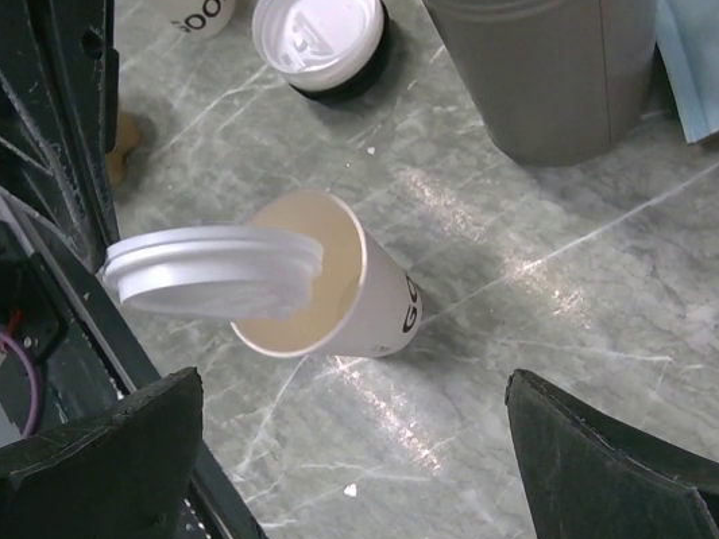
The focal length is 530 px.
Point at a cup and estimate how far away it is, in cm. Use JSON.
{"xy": [362, 313], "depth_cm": 26.2}
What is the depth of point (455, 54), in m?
0.262
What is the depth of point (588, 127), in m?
0.291
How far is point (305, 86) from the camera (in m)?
0.389
